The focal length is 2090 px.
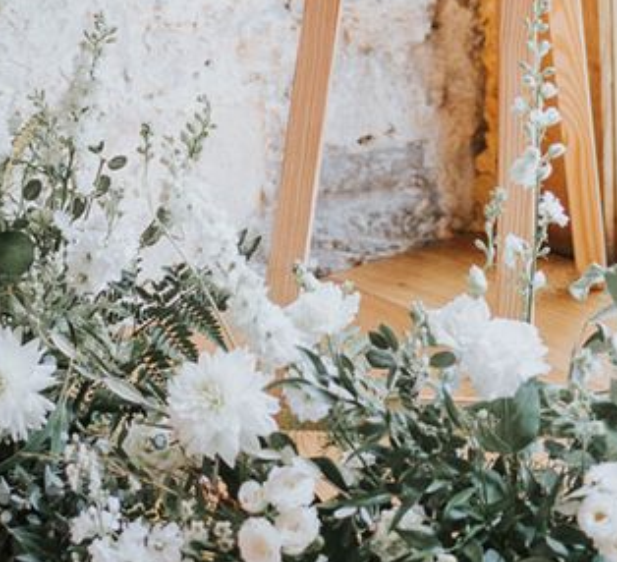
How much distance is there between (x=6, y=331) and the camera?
214 cm

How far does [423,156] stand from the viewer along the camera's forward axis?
3537 mm

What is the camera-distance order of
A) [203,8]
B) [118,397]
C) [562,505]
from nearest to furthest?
[562,505] → [118,397] → [203,8]

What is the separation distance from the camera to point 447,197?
3591 mm

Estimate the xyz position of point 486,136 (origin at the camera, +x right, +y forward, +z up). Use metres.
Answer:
(0.31, 3.57, 0.25)

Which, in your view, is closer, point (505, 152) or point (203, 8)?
point (505, 152)

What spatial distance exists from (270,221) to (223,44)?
315 millimetres

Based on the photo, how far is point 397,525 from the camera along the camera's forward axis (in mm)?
1911

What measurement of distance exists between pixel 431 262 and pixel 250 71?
1.56 feet

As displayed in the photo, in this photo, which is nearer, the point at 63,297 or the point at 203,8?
the point at 63,297

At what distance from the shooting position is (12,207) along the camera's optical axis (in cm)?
231

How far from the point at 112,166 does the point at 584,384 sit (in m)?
0.59

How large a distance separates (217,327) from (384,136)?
1240 millimetres

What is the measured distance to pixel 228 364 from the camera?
193 centimetres

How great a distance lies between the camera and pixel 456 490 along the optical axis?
6.43 feet

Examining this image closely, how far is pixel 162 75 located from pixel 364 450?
4.27 feet

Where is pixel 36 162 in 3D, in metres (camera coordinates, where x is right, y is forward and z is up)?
(-0.30, 2.29, 0.13)

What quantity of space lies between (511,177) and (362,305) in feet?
4.05

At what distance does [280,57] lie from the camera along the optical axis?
3.31 metres

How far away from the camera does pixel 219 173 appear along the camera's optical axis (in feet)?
10.8

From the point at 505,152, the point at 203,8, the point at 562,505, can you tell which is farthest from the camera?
the point at 203,8

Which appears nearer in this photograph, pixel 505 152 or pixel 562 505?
pixel 562 505

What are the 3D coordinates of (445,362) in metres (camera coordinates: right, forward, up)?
(0.13, 1.95, -0.08)
